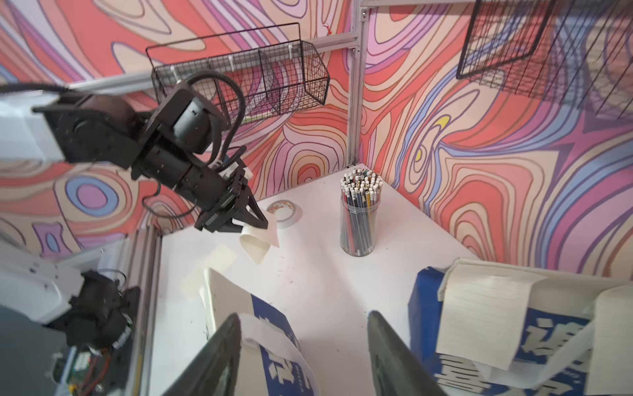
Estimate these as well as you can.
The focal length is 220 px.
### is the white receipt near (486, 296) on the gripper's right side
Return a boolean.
True

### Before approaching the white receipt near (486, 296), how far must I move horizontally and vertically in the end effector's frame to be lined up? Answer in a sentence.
In gripper coordinates, pointing the fingers straight at the white receipt near (486, 296) calls for a shift of 189 mm right and 102 mm down.

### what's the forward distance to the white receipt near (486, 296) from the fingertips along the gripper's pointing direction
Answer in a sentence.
The fingertips would come level with the white receipt near (486, 296) after a forward move of 104 mm.

